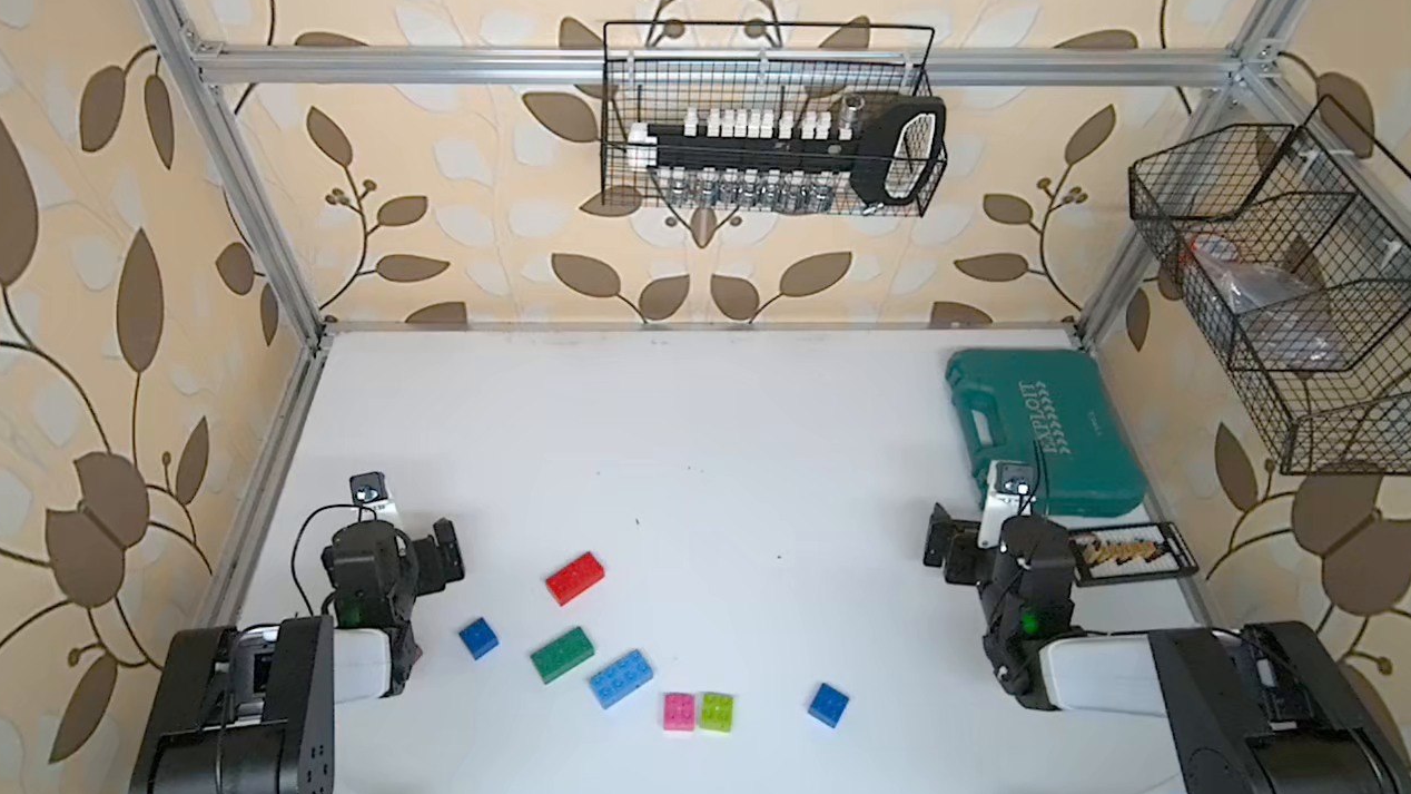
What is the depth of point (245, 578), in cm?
99.6
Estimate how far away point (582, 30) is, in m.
0.920
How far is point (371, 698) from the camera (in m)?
0.666
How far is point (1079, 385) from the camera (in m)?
1.090
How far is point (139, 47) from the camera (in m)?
0.882
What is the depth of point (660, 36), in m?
0.922
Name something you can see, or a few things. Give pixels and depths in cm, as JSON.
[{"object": "plastic bag in basket", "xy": [1282, 319], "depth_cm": 71.3}, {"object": "black socket set holder", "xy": [882, 149], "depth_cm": 84.9}, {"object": "horizontal aluminium frame bar", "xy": [196, 68], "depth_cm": 93.4}]
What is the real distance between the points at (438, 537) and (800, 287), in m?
0.634
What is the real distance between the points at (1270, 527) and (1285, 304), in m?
0.346
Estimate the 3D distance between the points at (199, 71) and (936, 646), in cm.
105.8
